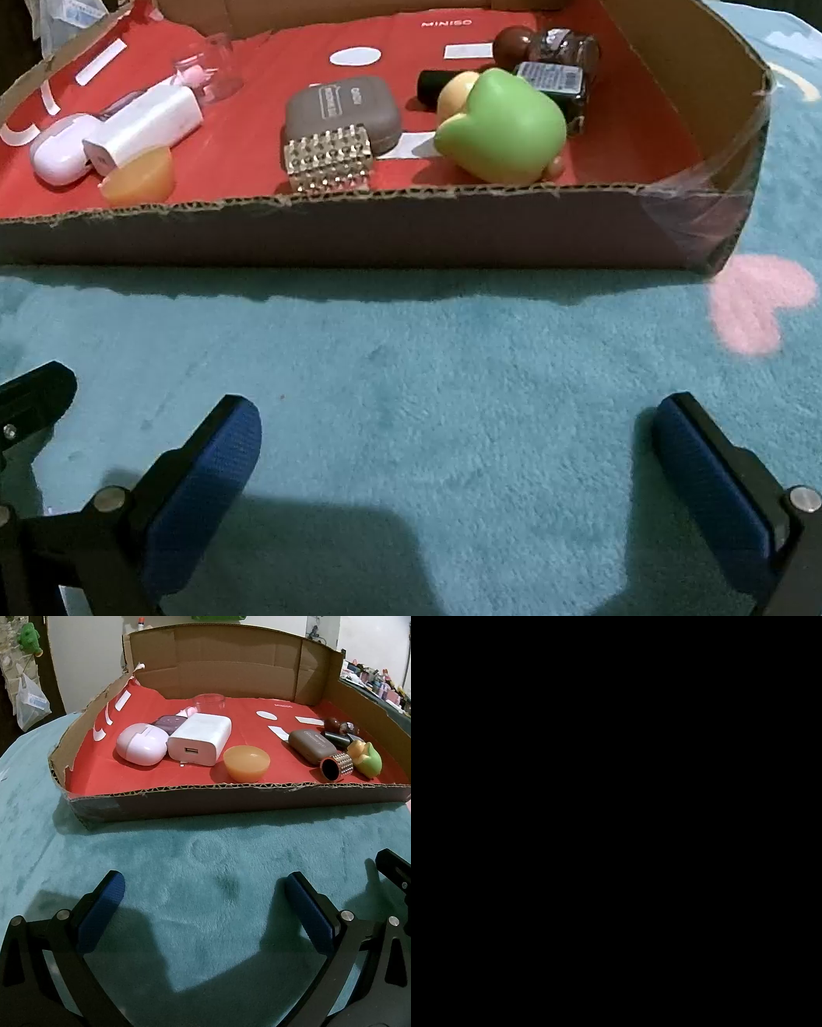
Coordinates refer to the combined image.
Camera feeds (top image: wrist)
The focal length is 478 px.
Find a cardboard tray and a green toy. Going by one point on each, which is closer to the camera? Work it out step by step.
Cardboard tray: at (338, 237), depth ≈ 12.9 cm
Green toy: at (505, 131), depth ≈ 15.1 cm
Depths: 12.9 < 15.1
Closer: cardboard tray
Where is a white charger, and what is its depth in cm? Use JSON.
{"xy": [143, 128], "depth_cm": 19.4}
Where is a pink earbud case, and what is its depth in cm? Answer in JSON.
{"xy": [57, 150], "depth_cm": 18.8}
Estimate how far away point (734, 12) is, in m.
0.359
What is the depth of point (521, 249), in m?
0.133
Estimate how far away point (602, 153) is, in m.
0.179
